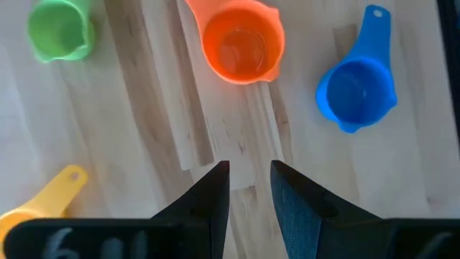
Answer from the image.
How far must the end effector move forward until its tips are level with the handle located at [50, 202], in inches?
Close to 4.8 inches.
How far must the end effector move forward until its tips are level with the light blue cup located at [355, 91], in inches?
Close to 7.6 inches.
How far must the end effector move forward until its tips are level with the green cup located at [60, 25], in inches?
Close to 7.9 inches.
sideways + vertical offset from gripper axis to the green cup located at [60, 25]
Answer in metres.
In the tool frame, pointing the fingers straight at the green cup located at [60, 25] calls for a shift of 0.213 metres to the left and 0.080 metres up.
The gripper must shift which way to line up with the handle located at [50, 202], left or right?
left
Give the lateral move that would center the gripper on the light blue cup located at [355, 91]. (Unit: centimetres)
Best guess: 14.4 centimetres to the right.
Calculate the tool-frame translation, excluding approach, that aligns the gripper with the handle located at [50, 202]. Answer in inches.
The in-plane displacement from the gripper axis to the handle located at [50, 202] amounts to 8.5 inches to the left and 4.4 inches down.
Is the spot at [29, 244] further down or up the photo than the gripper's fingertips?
The spot at [29, 244] is further down in the photo.
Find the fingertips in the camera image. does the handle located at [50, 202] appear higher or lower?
The handle located at [50, 202] is lower in the camera image.
